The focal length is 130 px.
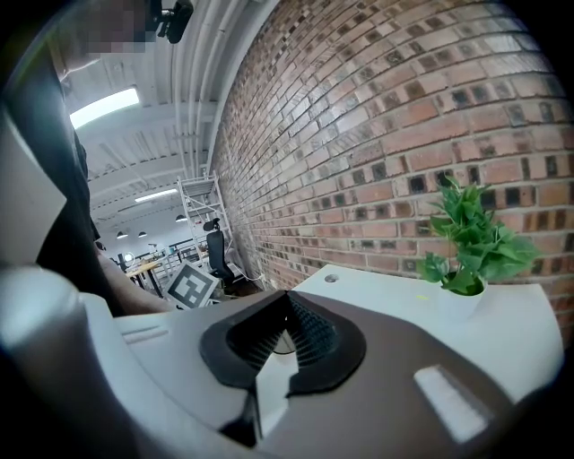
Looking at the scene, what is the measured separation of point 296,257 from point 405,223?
627 mm

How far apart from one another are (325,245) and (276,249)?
50.0 cm

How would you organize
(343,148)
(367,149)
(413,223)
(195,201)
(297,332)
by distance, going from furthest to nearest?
(195,201) → (343,148) → (367,149) → (413,223) → (297,332)

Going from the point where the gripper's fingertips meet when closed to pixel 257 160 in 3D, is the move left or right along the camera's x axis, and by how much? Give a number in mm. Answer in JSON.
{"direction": "left", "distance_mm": 199}

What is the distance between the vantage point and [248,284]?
2168 mm

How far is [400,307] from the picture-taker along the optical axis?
257 mm

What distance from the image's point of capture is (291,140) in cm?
58.1

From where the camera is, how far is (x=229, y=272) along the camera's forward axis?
5.107 feet

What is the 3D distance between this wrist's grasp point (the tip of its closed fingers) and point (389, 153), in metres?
0.434

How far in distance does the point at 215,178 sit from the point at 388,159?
2.382 meters

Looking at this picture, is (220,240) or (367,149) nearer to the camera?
(367,149)

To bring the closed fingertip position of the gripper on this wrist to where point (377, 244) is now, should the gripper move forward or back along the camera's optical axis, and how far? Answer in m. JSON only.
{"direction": "forward", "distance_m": 0.306}

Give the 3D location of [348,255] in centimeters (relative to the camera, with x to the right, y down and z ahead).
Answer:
(24.9, 12.2, 52.2)

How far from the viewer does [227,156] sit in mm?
1412

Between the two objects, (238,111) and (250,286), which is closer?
(238,111)

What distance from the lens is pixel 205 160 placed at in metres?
2.804

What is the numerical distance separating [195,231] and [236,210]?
37.78 inches

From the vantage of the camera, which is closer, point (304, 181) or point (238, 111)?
point (304, 181)

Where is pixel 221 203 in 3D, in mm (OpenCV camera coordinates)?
(-1089, -368, 2118)

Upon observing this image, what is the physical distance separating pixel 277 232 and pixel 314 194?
448mm

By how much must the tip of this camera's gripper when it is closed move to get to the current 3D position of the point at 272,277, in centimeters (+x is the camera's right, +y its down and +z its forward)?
(-14.5, 46.6, 118.6)

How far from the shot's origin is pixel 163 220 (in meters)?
3.092

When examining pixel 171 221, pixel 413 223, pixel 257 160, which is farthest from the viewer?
pixel 171 221

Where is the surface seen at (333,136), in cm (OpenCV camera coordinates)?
(16.2, -31.6, 42.2)

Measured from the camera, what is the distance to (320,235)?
2.024ft

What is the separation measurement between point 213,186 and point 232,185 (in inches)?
47.98

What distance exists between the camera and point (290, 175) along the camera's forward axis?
0.667 m
